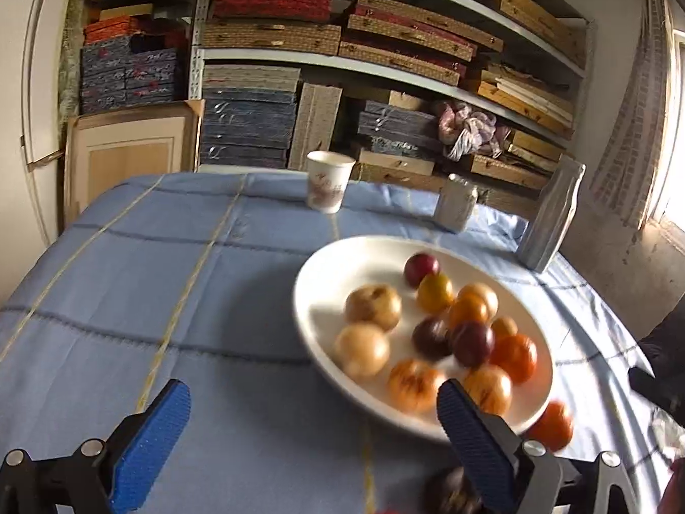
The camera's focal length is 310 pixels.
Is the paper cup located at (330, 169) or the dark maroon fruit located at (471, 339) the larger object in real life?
The paper cup.
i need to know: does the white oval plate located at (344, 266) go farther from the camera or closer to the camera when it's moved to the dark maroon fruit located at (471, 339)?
Closer.
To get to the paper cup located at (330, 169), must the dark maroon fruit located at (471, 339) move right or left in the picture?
Left.
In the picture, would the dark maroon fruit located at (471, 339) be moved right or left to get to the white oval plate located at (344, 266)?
Left.
